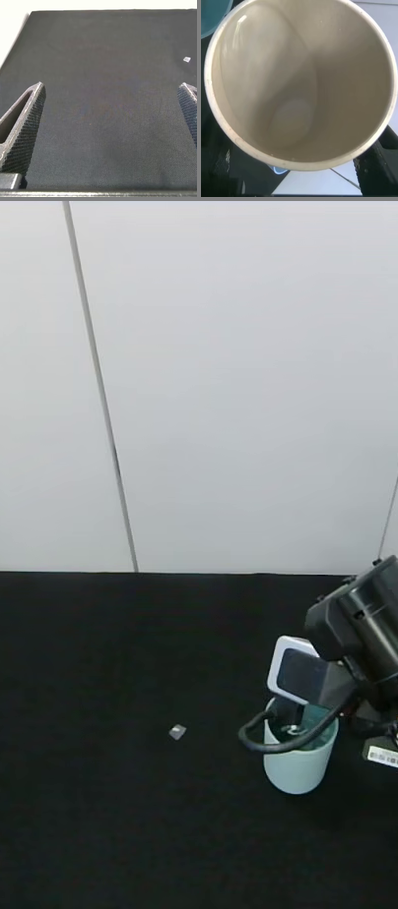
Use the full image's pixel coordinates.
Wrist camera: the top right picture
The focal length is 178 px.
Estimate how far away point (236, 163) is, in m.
0.36
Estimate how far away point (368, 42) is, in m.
0.09
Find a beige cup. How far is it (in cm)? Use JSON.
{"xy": [300, 81], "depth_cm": 12.9}
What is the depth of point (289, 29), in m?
0.11
